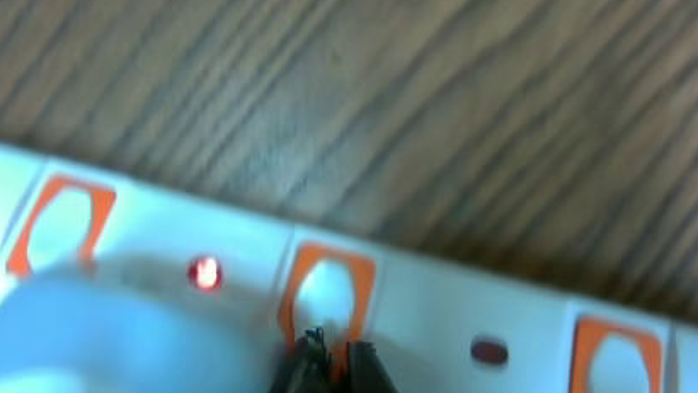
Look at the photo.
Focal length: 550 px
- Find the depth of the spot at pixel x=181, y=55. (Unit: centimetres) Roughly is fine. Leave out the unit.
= 13
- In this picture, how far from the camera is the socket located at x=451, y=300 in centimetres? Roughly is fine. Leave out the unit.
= 10
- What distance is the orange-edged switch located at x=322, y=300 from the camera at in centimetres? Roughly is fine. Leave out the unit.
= 10
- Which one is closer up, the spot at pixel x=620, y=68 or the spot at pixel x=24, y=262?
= spot at pixel x=24, y=262
